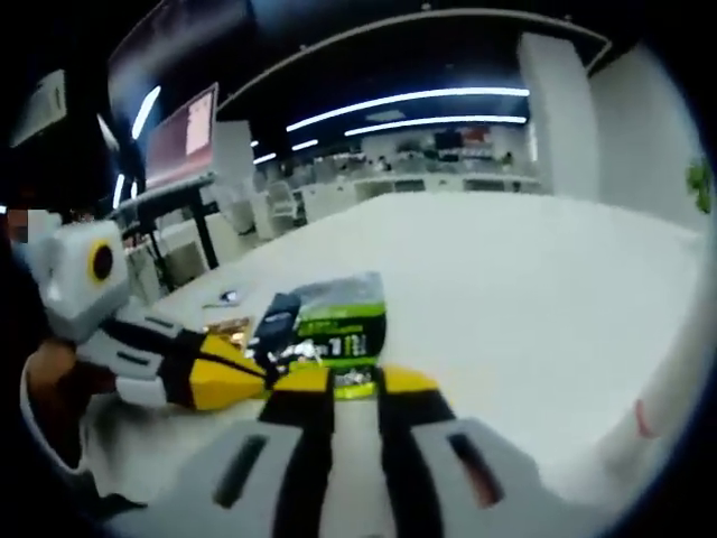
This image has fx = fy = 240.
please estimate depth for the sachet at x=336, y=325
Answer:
Close to 184 millimetres.
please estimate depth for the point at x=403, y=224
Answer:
Close to 467 millimetres.
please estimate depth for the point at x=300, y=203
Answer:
Close to 3223 millimetres.
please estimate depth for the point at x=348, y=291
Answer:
Close to 235 millimetres.
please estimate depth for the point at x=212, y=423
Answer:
Close to 101 millimetres.
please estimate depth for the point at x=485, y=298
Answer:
Close to 188 millimetres.
